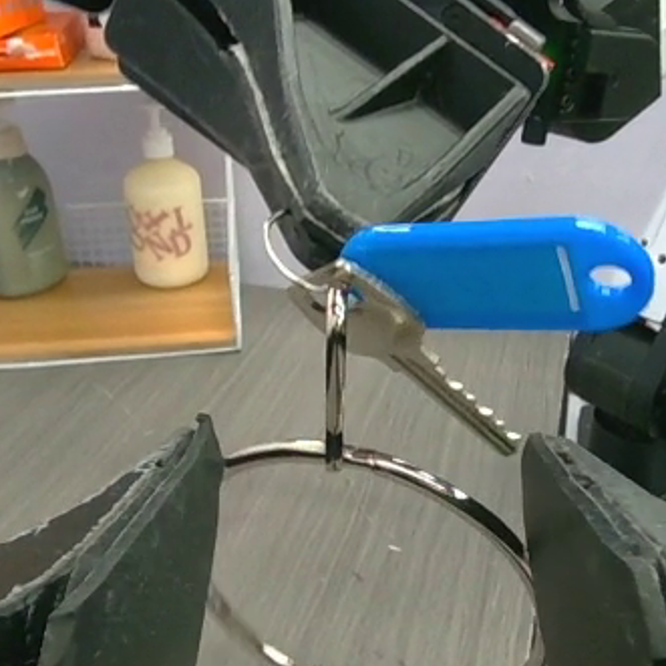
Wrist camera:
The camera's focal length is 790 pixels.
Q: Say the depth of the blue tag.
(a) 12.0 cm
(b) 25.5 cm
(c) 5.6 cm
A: (a)
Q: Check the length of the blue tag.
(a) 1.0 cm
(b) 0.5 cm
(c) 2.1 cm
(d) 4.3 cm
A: (d)
